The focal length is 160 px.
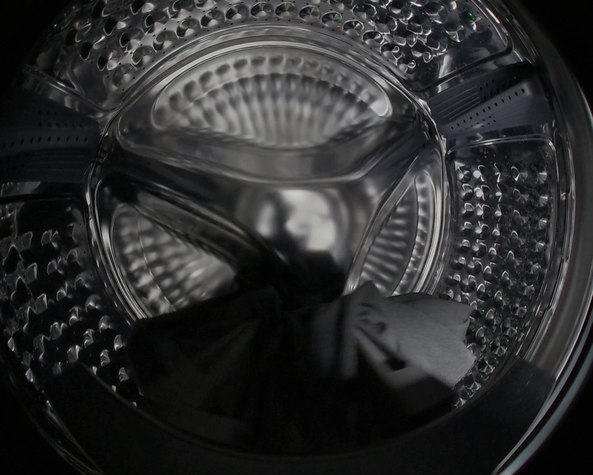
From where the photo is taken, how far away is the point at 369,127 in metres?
0.149

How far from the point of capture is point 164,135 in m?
0.110

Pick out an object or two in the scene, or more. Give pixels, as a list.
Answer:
- drum [260, 104]
- grey garment [408, 340]

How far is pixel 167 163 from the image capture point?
0.112 meters

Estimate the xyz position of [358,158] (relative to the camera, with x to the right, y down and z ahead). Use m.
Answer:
(0.058, -0.074, 0.135)

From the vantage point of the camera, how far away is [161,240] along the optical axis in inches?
5.17

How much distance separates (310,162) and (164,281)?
0.618 feet

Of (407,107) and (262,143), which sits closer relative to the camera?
(262,143)

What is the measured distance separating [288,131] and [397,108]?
0.177 meters

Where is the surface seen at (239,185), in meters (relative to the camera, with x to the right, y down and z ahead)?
(-0.046, -0.041, 0.121)

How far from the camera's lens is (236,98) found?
0.115 meters

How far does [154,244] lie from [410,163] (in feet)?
1.014

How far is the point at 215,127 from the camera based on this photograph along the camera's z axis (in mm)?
117

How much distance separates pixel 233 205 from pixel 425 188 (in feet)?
0.873

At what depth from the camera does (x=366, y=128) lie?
0.481ft

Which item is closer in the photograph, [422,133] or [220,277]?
[220,277]

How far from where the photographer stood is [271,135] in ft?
0.395
